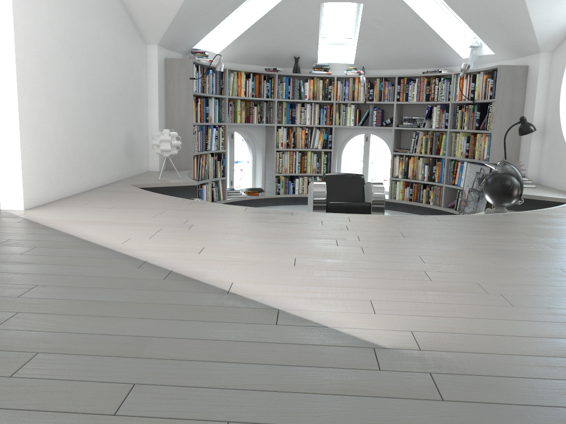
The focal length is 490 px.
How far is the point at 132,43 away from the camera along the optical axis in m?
5.25

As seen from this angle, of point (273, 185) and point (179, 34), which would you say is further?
point (273, 185)

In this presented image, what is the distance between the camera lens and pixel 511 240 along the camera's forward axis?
2.83 metres

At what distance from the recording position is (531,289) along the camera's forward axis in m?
2.00

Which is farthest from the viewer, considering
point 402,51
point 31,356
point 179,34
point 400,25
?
point 402,51

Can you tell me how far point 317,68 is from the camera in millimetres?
7623

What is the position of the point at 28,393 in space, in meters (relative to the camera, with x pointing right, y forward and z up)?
(-0.60, 1.16, -0.47)

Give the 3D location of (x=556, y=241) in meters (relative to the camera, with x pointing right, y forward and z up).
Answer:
(1.59, 2.84, -0.26)

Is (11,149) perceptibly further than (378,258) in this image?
Yes

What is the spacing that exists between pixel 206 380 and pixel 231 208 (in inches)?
95.0

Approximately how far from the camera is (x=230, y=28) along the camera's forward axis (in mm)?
6795

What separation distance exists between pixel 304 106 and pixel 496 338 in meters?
6.48

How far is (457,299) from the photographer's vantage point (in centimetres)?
186

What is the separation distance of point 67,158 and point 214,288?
101 inches

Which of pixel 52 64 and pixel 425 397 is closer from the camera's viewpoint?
pixel 425 397

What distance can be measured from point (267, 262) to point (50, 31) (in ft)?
8.50

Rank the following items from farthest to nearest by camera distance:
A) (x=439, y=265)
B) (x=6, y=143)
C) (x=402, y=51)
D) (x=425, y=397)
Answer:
(x=402, y=51) > (x=6, y=143) > (x=439, y=265) > (x=425, y=397)

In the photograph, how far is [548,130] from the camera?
216 inches

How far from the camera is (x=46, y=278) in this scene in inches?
77.7

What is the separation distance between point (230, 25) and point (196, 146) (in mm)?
1843

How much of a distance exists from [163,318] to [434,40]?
245 inches

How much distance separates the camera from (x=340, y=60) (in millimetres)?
7746

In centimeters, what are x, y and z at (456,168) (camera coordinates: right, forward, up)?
(238, 672, 39)
